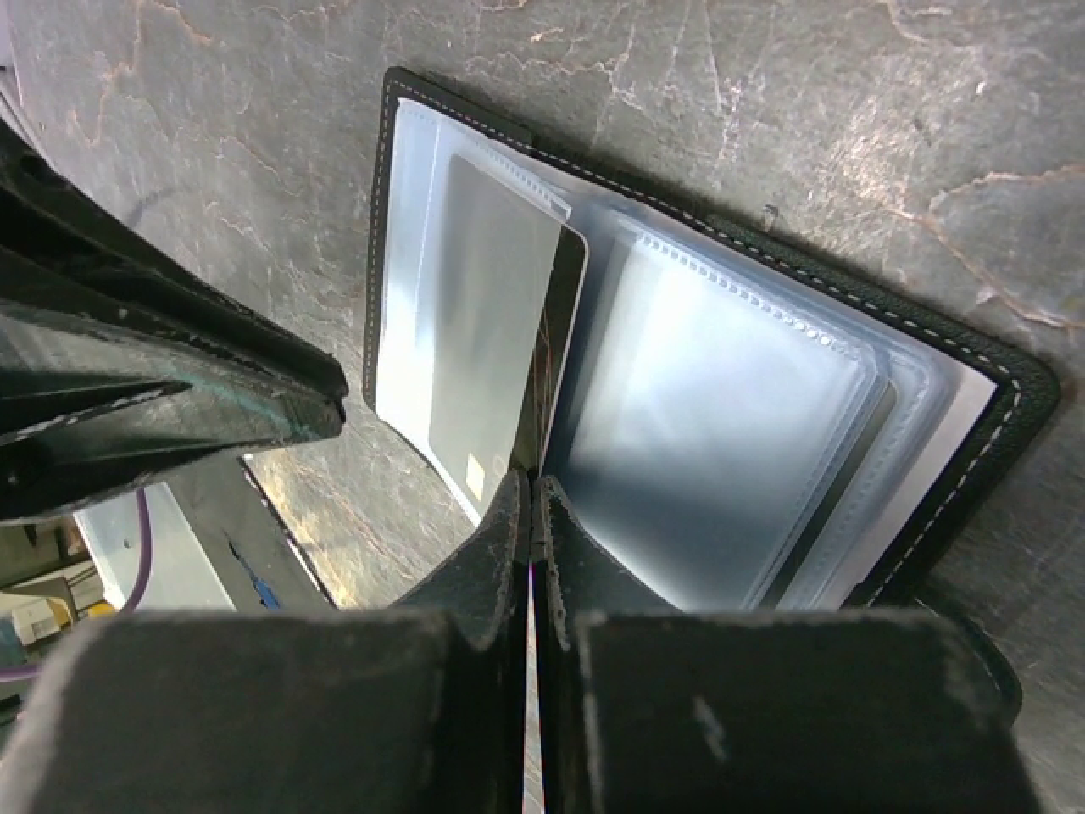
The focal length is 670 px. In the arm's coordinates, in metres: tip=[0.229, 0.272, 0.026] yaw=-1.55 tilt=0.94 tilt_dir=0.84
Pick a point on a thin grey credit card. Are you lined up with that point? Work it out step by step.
Thin grey credit card: at (492, 306)
Where the gripper would land if lowered vertically: (577, 468)
Offset right in the image ≈ -0.014 m
Offset up in the image ≈ 0.038 m
Image right, in the arm's axes = (cos(yaw), sin(yaw)) = (cos(-1.55), sin(-1.55)) = (0.021, -1.000)
Image up, in the arm's axes = (-sin(yaw), cos(yaw)) = (1.000, 0.021)
Move = offset right · image right + offset up · image up = -0.014 · (0.021, -1.000) + 0.038 · (1.000, 0.021) = (0.038, 0.015) m
Target = tip + move = (0.229, 0.272) + (0.038, 0.015) = (0.267, 0.287) m
Distance to move = √(0.038² + 0.015²) = 0.041 m
Lined up (within 0.02 m)? 0.041 ≥ 0.02, so no
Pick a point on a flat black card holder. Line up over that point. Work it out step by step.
Flat black card holder: at (678, 209)
Where the gripper would land if lowered vertically: (577, 468)
Offset right in the image ≈ 0.028 m
Offset up in the image ≈ 0.059 m
Image right, in the arm's axes = (cos(yaw), sin(yaw)) = (cos(-1.55), sin(-1.55)) = (0.021, -1.000)
Image up, in the arm's axes = (-sin(yaw), cos(yaw)) = (1.000, 0.021)
Move = offset right · image right + offset up · image up = 0.028 · (0.021, -1.000) + 0.059 · (1.000, 0.021) = (0.060, -0.027) m
Target = tip + move = (0.229, 0.272) + (0.060, -0.027) = (0.289, 0.245) m
Distance to move = √(0.060² + (-0.027)²) = 0.066 m
Lined up to begin with (within 0.02 m)? 0.066 ≥ 0.02, so no
